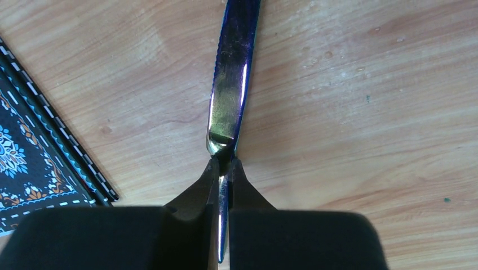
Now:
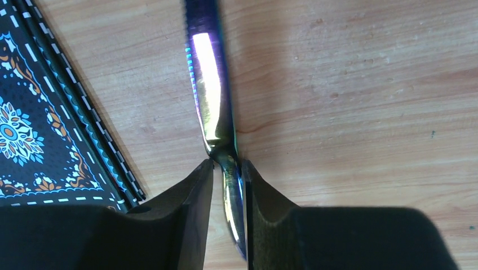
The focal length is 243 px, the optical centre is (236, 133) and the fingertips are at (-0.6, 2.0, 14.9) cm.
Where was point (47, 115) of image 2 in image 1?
[20, 126]
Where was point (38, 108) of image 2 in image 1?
[13, 121]
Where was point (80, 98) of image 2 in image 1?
[43, 107]
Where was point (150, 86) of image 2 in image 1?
[98, 89]
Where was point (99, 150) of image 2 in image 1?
[65, 153]
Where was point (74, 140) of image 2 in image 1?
[43, 147]
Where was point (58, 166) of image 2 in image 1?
[40, 174]
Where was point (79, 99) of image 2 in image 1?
[41, 109]
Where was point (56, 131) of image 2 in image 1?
[30, 141]
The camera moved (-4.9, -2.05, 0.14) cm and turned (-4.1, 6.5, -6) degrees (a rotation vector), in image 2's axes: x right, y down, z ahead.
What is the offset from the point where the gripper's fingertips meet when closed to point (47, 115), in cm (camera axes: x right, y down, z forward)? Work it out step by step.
Match in image 1: (20, 126)
Lens distortion: small
Corrected for the turn = (20, 126) rotated by (4.1, -6.5, 6) degrees = (-34, 80)
Disparity in x = -34 - 47 = -81 px
Pixels from centre = -34 - 236 = -270 px
Depth = (focal length * move right - pixels from centre * move ahead) / disparity = (243 * (-4.9) - (-270) * 0.14) / (-81) = (-1190.7 - (-37.8)) / (-81) = -1152.9 / (-81) = 14.2 cm
Right of the camera ≈ -11.2 cm
Down from the camera ≈ -1.1 cm
From the fingertips = (right, down, depth) - fingertips = (-11.2, -1.1, 14.2) - (-0.6, 2.0, 14.9) = (-10.6, -3.1, -0.7) cm
Would closing now pinch that exact spot? no
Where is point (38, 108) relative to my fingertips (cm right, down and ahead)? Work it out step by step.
Match in image 1: (13, 121)
Lens distortion: small
Corrected for the turn = (13, 121) rotated by (4.1, -6.5, 6) degrees = (-43, 73)
Disparity in x = -43 - 38 = -81 px
Pixels from centre = -43 - 236 = -279 px
Depth = (focal length * move right - pixels from centre * move ahead) / disparity = (243 * (-4.9) - (-279) * 0.14) / (-81) = (-1190.7 - (-39.06)) / (-81) = -1151.64 / (-81) = 14.2 cm
Right of the camera = (x - centre x) * depth / focal length = (38 - 236) * 14.2 / 243 = -11.6 cm
Down from the camera = (y - centre y) * depth / focal length = (108 - 133) * 14.2 / 243 = -1.5 cm
From the fingertips = (right, down, depth) - fingertips = (-11.6, -1.5, 14.2) - (-0.6, 2.0, 14.9) = (-11.0, -3.5, -0.7) cm
Would closing now pinch that exact spot? no
